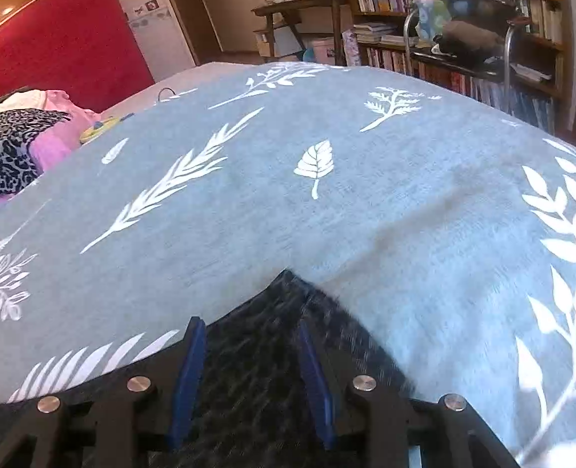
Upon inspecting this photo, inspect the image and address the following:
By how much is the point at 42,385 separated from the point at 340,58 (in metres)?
2.64

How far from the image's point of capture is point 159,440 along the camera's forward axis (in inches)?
2.25

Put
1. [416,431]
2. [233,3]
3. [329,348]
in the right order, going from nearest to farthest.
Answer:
1. [416,431]
2. [329,348]
3. [233,3]

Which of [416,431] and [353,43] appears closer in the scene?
[416,431]

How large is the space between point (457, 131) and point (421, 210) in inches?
5.68

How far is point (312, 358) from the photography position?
91 millimetres

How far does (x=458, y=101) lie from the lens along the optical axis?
341 mm

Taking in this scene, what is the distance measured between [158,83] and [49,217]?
2187 millimetres

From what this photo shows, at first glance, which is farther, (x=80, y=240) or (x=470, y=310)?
(x=80, y=240)

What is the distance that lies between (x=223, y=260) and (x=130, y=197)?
0.20 m

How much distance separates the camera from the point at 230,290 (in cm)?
20.7

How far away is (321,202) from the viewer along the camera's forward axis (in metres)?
0.25

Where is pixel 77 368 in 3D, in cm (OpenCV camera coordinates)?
(-15.3, 10.0, 17.2)

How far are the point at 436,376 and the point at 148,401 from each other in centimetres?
12.3

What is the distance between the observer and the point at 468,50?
866mm

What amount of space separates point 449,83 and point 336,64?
1.13 m

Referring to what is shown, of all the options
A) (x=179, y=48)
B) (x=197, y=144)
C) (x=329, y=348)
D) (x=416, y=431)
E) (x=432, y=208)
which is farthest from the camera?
(x=179, y=48)

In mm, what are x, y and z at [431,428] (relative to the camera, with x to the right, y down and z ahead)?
(41, 50, 64)

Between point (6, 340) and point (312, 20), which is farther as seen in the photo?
point (312, 20)

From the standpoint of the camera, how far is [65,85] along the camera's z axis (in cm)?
222.2

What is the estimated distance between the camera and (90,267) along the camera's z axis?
267mm

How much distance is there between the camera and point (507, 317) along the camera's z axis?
12.9 centimetres

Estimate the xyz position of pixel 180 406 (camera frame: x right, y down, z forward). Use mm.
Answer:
(-27, 46, 69)
